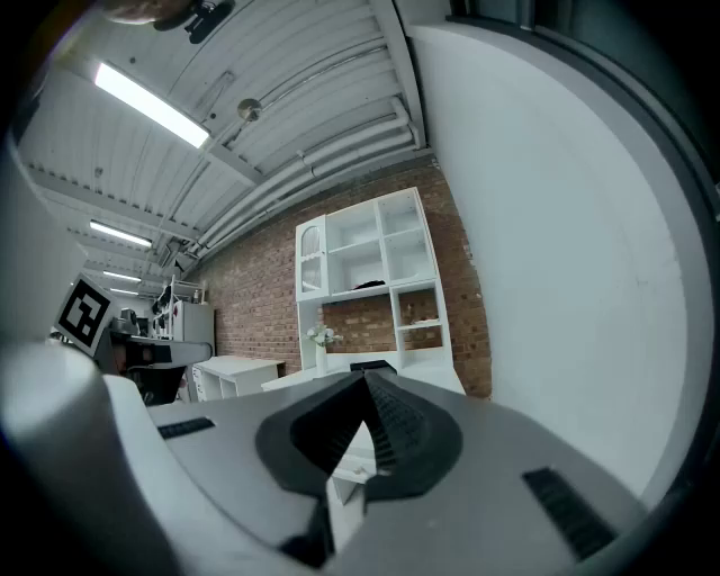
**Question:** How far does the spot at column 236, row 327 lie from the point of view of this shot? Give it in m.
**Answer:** 2.02 m

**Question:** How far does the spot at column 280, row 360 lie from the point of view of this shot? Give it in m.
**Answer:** 1.62 m

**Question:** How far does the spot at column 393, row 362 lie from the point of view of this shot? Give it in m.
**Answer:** 1.12 m

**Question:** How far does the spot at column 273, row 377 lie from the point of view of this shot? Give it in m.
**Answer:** 1.43 m

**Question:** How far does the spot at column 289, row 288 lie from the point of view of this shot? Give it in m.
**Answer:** 1.71 m

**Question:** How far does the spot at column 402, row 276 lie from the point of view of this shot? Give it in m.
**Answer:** 1.22 m

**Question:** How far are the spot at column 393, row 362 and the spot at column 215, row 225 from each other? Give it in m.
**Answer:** 2.83 m

